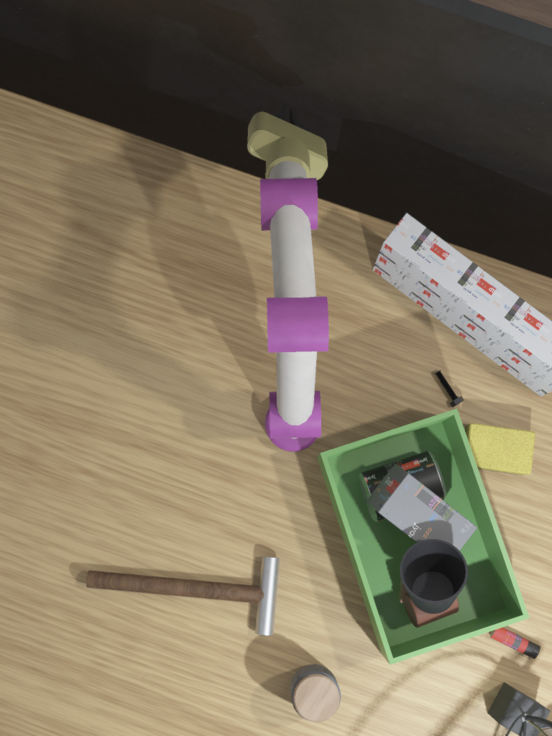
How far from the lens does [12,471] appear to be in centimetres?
170.7

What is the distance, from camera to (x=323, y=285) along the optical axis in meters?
1.74

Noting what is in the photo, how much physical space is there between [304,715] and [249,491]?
33.0 cm

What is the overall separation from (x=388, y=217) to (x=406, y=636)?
789 millimetres

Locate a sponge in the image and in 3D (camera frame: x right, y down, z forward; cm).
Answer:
[502,448], at (32.8, 11.6, 167.4)

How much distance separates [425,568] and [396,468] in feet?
0.47

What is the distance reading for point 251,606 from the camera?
1.68 metres

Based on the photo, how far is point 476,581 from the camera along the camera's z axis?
1684 mm

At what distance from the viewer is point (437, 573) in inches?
62.96

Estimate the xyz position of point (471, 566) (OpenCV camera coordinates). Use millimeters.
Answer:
(286, 290, 1687)

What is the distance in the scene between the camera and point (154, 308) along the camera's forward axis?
1.74 meters

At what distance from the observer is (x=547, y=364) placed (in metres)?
1.55

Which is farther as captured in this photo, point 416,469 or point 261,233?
point 261,233

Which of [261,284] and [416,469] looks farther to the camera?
[261,284]

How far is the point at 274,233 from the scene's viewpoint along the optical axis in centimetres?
136.5

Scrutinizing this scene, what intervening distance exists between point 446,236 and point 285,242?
808 millimetres

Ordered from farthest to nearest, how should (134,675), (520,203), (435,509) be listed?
(520,203) → (134,675) → (435,509)

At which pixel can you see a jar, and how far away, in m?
(315, 693), 1.567 m

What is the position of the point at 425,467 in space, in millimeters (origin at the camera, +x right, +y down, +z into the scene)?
(212, 141, 1635)
